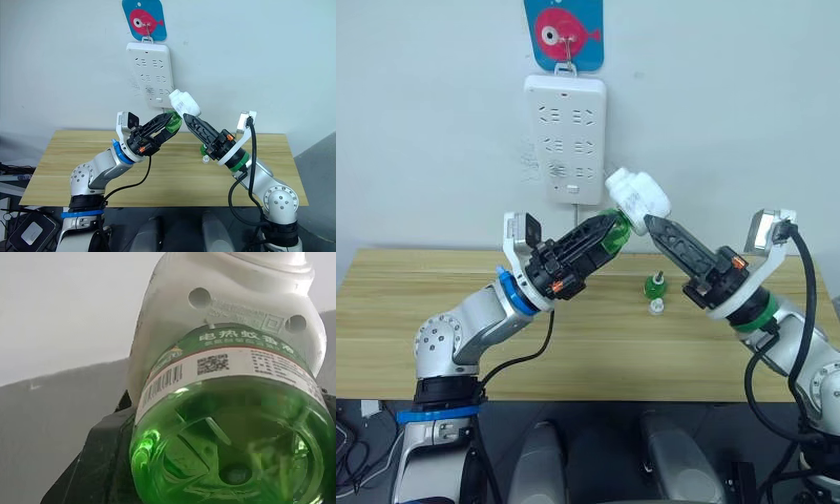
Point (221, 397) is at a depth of 7 centimeters.
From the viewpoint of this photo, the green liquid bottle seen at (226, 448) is 8 centimeters away.
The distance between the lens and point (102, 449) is 8 centimeters.
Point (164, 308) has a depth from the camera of 9 centimeters.
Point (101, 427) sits 8 centimeters from the camera.
